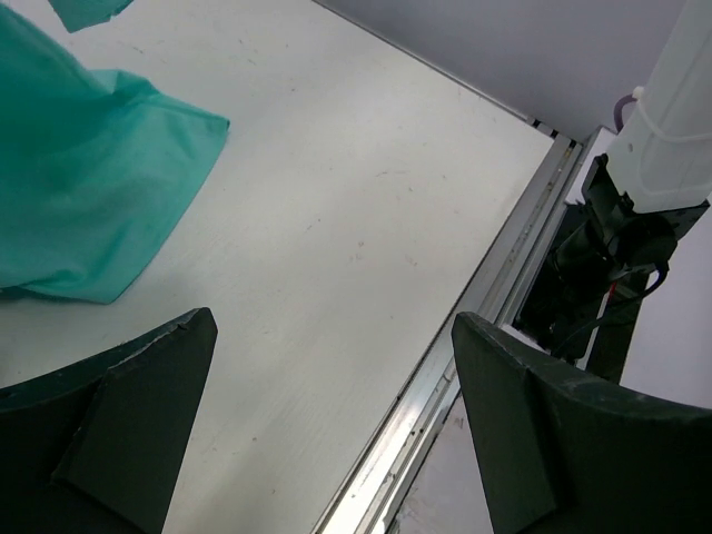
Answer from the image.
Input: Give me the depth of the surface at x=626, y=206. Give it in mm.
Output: Approx. 348 millimeters
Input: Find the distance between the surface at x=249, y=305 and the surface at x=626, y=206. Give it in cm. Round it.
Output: Approx. 32 centimeters
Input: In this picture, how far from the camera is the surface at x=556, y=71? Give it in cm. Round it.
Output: Approx. 61 centimeters
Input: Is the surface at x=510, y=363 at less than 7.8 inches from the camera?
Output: Yes
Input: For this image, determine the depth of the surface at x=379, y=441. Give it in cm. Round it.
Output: Approx. 34 centimeters
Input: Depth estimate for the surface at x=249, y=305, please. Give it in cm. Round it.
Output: Approx. 37 centimeters
